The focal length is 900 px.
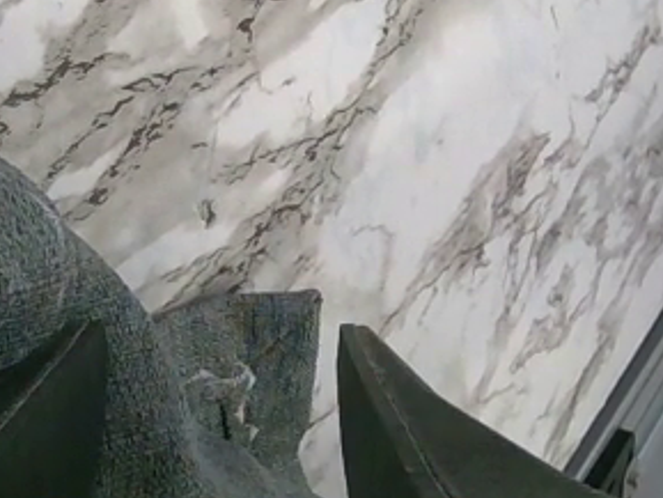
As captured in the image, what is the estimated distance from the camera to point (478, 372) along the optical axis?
36.5cm

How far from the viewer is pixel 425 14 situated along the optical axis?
0.268m

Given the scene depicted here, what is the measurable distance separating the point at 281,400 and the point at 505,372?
0.611ft

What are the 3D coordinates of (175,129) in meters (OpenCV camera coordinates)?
(-0.033, -0.025, 0.189)

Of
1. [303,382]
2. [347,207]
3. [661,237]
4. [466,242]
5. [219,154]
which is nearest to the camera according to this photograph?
[219,154]

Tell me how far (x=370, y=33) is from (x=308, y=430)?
0.114 metres

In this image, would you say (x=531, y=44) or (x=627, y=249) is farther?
(x=627, y=249)

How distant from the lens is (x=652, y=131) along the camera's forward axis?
50.1cm

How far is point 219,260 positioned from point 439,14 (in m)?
0.113

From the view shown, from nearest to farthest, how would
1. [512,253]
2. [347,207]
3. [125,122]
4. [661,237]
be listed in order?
[125,122] → [347,207] → [512,253] → [661,237]

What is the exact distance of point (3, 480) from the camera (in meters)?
0.087

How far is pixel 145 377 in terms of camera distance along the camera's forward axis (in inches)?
6.41

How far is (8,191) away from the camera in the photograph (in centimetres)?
13.9

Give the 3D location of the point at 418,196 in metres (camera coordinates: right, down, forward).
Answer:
(0.027, -0.017, 0.289)

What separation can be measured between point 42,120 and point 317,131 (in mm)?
89

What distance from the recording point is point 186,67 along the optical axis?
18.9 cm

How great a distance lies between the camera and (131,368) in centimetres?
16.0

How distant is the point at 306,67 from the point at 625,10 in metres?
0.247

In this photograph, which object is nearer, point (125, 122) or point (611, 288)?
point (125, 122)

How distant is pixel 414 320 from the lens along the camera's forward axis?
30.7 centimetres

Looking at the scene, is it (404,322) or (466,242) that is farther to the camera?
(466,242)

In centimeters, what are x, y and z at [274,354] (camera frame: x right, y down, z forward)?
(-1.4, 2.6, 22.0)

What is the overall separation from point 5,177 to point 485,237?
8.97 inches
